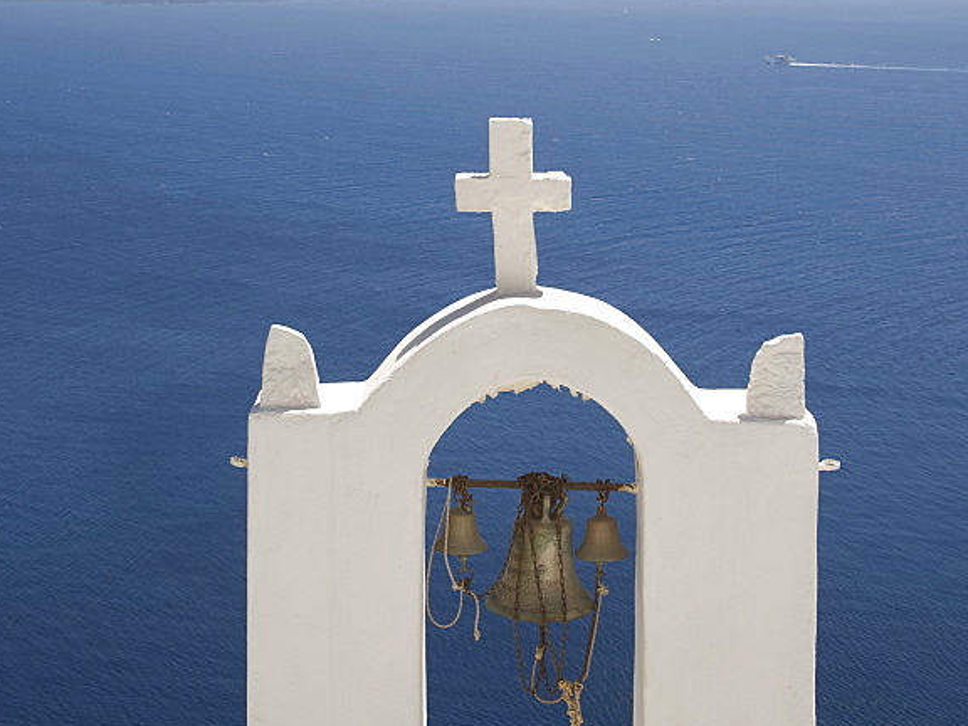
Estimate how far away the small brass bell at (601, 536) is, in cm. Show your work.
Opposite edges: (601, 500), (600, 565)
Physical size ~ 26.5 cm
Apparent size = sqrt((601 - 600)**2 + (565 - 500)**2) = 65 px
Focal length ~ 1480 px
Depth = focal length * physical size / apparent size = 1480 * 26.5 / 65 = 603.4 cm
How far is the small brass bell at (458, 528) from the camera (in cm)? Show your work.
Opposite edges: (461, 503), (461, 558)
Physical size ~ 22.0 cm
Apparent size = 558 - 503 = 55 px
Depth = focal length * physical size / apparent size = 1480 * 22.0 / 55 = 592.0 cm
